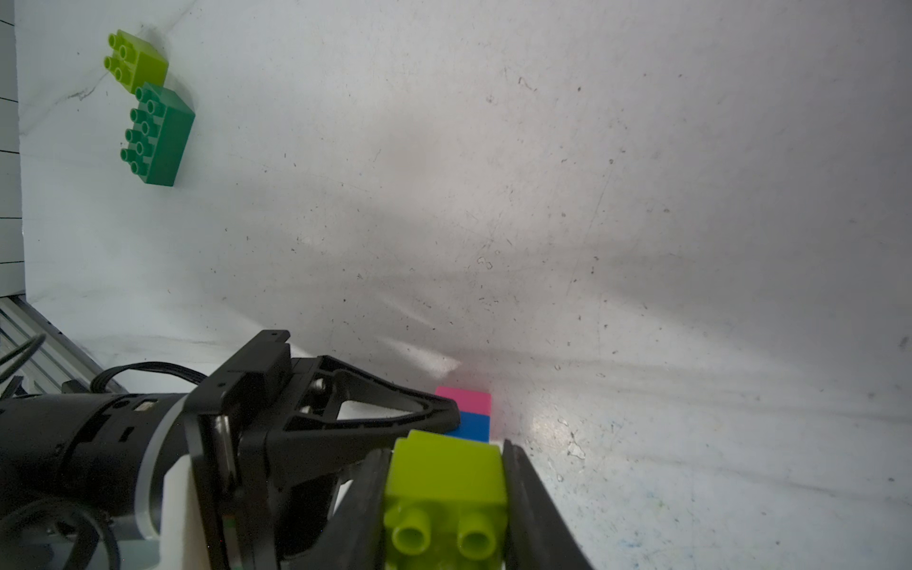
Q1. Estimate how much forward motion is left before the fingertips draw even with the lime-green brick at pixel (134, 64). (in cm)
A1. Around 22 cm forward.

Q2. To grab the lime-green brick at pixel (134, 64), do I steer left or right?
A2. The answer is left.

Q3. What depth would a depth sensor at the camera report for the green block at pixel (444, 497) (cm)?
A3. Around 7 cm.

